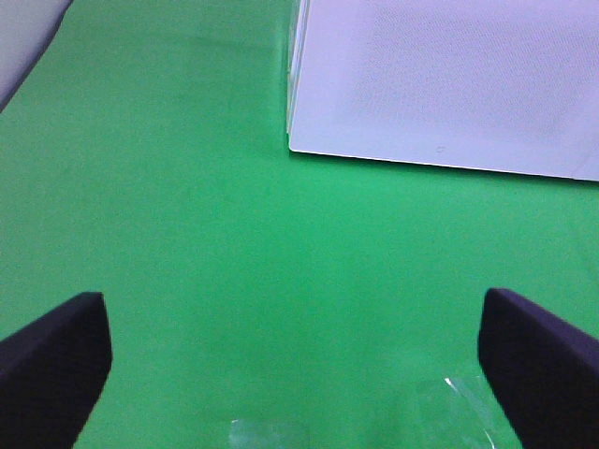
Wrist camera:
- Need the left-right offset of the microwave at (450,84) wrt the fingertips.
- right: 15.7 cm
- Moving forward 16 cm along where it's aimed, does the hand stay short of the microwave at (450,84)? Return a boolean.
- true
